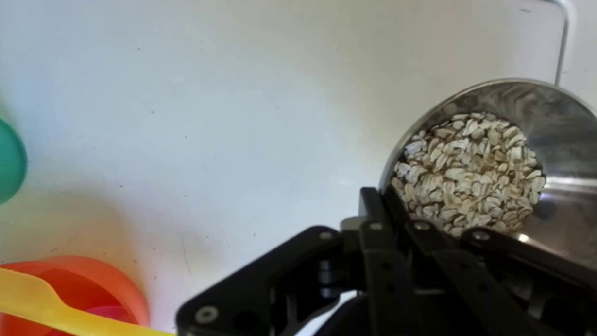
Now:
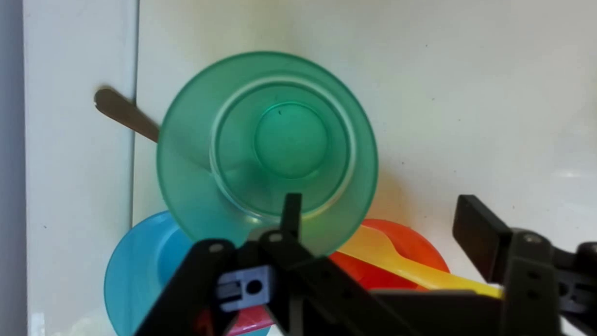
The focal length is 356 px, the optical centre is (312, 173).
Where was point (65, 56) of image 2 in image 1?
out of view
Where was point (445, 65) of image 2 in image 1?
[164, 73]
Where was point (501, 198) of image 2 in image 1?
[239, 225]
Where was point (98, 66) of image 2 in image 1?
out of view
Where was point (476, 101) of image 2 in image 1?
[203, 116]
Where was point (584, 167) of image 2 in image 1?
[324, 191]
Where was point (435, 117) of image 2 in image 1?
[156, 133]
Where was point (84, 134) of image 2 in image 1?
out of view
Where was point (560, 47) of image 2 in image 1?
[291, 60]
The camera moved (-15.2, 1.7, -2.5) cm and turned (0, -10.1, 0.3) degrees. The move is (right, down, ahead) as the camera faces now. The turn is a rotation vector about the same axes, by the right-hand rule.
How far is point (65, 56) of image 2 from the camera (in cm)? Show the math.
Same point in image 1: out of view, so can't triangulate
Estimated depth ≈ 27.3 cm
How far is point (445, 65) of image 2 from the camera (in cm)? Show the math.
Same point in image 1: (164, 73)
Lens distortion: small
Corrected for the turn = (164, 73) rotated by (0, 10.1, -0.3) degrees = (233, 79)
Disparity in x = 233 − 445 = -212 px
Pixels from centre = 233 − 312 = -79 px
Depth = (focal length × move right − pixels from centre × move ahead) / disparity = (356 × (-15.2) − (-79) × (-2.5)) / (-212) = (-5411.2 − 197.5) / (-212) = -5608.7 / (-212) = 26.5 cm
